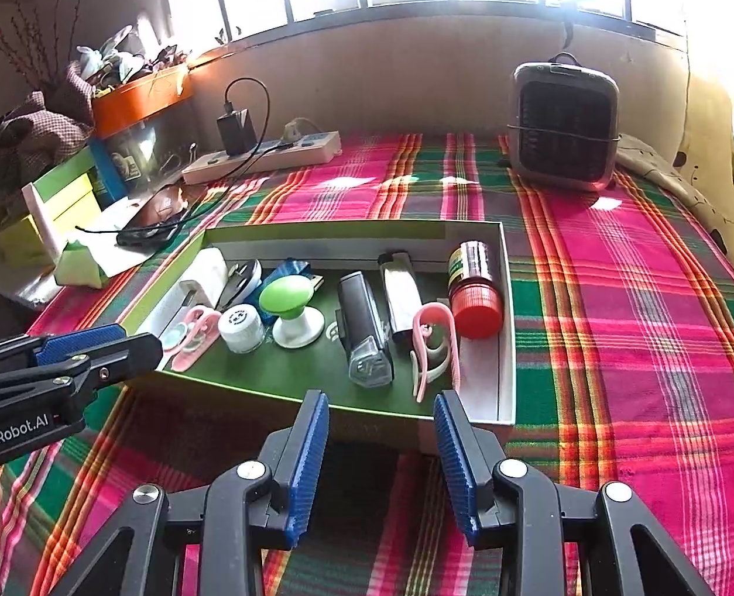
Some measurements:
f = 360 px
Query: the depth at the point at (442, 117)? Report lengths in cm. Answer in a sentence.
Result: The point at (442, 117) lies at roughly 51.3cm from the camera.
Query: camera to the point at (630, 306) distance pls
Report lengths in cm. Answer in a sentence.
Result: The camera's distance to the point at (630, 306) comes out to 19.9cm.
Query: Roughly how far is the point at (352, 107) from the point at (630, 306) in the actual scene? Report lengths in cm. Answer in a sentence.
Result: The segment joining the point at (352, 107) and the point at (630, 306) has a length of 52.2cm.
